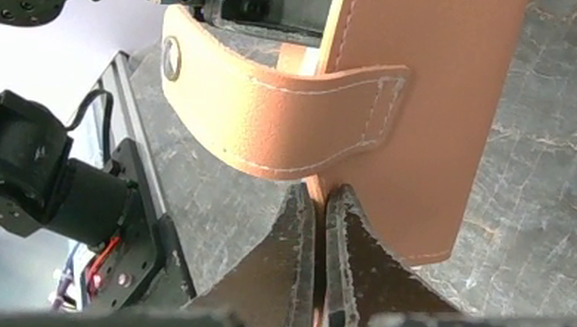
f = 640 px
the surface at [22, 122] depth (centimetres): 49
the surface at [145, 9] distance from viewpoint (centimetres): 80
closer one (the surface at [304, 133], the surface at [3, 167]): surface at [304, 133]
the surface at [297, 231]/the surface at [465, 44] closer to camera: surface at [297, 231]
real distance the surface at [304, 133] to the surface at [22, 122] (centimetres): 43
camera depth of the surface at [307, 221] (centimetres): 12
